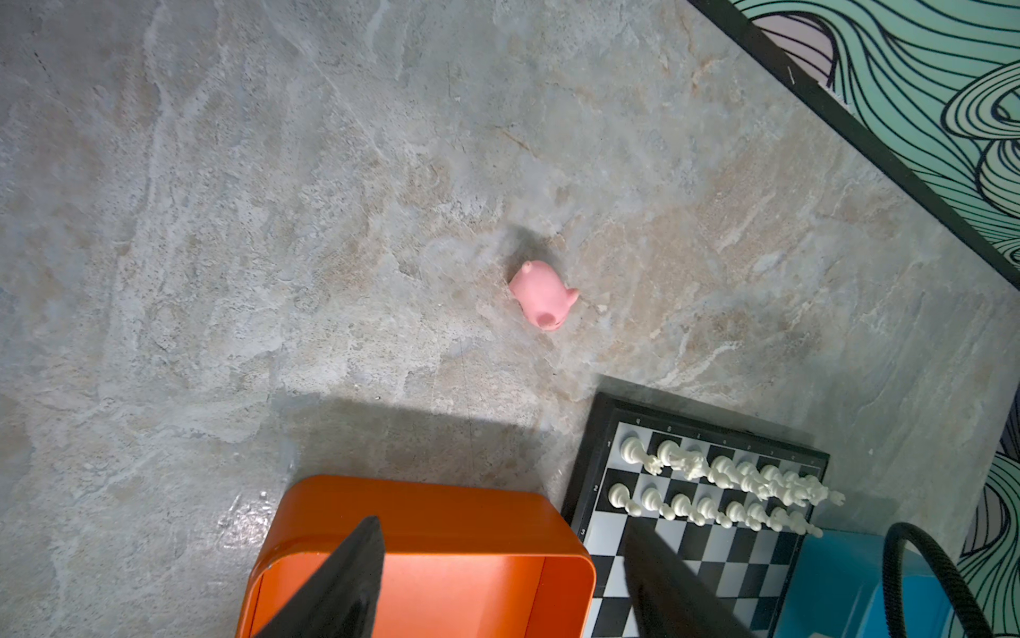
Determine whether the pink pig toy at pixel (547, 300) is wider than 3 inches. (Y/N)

N

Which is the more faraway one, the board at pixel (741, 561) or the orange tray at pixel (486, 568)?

board

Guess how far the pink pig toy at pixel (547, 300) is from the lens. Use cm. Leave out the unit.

22

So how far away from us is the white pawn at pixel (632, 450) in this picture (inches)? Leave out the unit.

10

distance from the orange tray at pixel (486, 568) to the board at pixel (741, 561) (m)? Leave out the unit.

0.25

